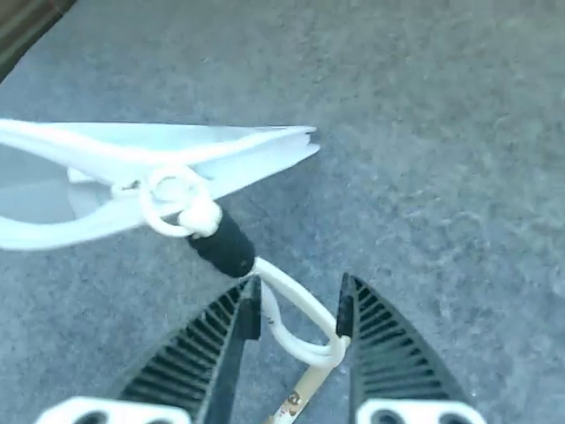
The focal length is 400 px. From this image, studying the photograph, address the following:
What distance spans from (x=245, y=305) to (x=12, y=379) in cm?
28.1

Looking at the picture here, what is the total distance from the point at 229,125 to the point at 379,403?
0.980 ft

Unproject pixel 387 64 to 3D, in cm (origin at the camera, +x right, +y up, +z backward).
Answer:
(7.7, 11.9, -32.2)

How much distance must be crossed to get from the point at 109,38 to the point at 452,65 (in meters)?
0.394

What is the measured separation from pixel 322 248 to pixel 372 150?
82 mm

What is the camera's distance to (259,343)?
0.250 meters

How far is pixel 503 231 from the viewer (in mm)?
234

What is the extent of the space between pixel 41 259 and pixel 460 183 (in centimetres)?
34.0

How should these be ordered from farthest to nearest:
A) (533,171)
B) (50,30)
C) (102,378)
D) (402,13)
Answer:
1. (50,30)
2. (402,13)
3. (102,378)
4. (533,171)

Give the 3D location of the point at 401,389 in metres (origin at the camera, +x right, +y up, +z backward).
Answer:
(0.022, -0.037, -0.083)

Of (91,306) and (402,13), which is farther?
(402,13)

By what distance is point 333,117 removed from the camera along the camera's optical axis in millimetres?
314

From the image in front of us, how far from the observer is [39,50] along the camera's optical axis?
521 mm

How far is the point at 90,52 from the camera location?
476mm

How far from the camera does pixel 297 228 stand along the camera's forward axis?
279mm

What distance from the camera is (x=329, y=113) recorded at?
0.317 metres

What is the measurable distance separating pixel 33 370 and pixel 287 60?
32.2cm

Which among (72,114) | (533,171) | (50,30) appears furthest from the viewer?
(50,30)

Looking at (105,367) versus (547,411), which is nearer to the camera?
(547,411)

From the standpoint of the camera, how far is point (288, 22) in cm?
38.7

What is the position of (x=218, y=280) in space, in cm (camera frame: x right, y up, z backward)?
(-5.2, -4.8, -28.0)

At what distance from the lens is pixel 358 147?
293mm

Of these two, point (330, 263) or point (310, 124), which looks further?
point (310, 124)
